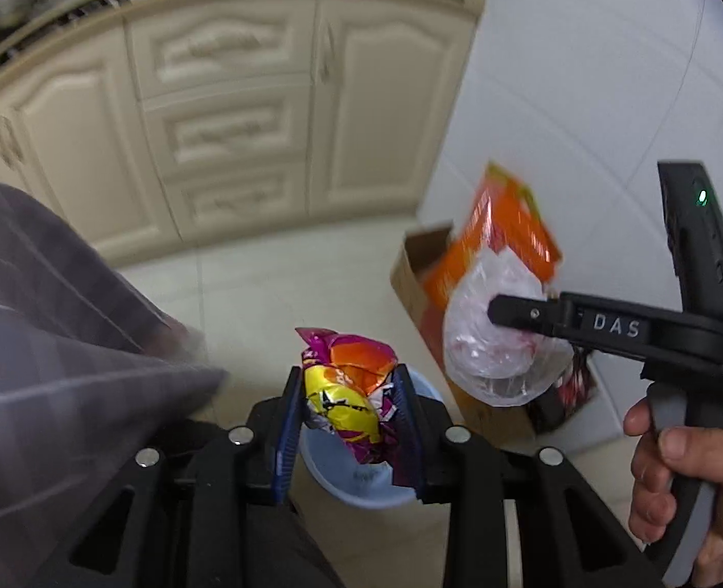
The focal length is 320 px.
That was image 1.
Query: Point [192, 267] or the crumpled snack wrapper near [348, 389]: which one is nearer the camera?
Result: The crumpled snack wrapper near [348, 389].
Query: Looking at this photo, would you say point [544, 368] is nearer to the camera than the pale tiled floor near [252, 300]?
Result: Yes.
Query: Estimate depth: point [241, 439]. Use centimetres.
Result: Roughly 7.2 centimetres.
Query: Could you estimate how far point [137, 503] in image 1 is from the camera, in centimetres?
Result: Roughly 4.4 centimetres.
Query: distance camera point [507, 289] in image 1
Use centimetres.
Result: Roughly 17.3 centimetres.
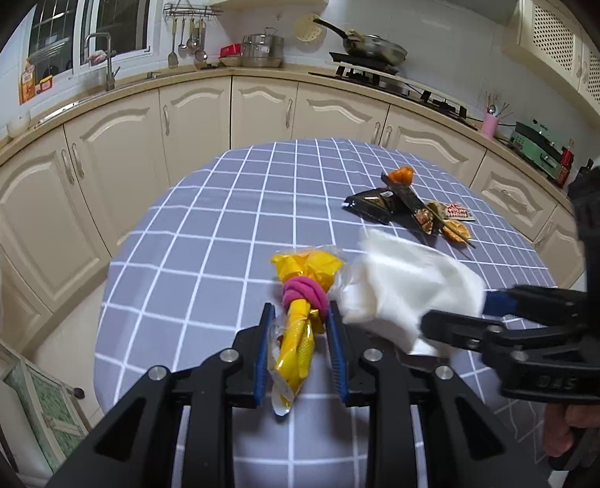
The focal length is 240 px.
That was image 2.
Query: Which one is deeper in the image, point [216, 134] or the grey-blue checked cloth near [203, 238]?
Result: Point [216, 134].
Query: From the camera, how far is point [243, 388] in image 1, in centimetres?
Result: Roughly 71.4 centimetres.
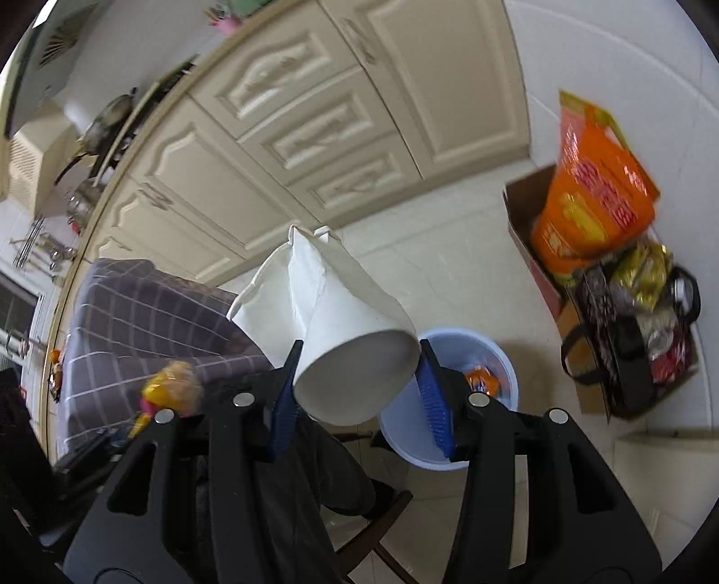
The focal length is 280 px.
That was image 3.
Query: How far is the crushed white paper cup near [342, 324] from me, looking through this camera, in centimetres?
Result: Roughly 9.7 centimetres.
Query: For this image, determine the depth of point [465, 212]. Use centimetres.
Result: Roughly 84.1 centimetres.
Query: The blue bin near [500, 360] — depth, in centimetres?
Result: Roughly 40.9 centimetres.
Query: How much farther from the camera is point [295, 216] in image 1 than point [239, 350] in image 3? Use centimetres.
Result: 56.0 centimetres.
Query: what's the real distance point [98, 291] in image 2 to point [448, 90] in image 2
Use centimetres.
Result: Roughly 210.4 centimetres.
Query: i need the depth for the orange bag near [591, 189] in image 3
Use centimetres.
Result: Roughly 36.7 centimetres.
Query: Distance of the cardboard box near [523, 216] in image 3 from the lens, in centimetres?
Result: Roughly 65.3 centimetres.
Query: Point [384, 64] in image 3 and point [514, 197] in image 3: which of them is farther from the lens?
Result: Point [514, 197] in image 3.
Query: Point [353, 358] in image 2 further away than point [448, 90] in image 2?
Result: No.
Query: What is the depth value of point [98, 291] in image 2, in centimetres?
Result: Roughly 81.9 centimetres.
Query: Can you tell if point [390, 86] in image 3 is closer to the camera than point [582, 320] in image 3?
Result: No.
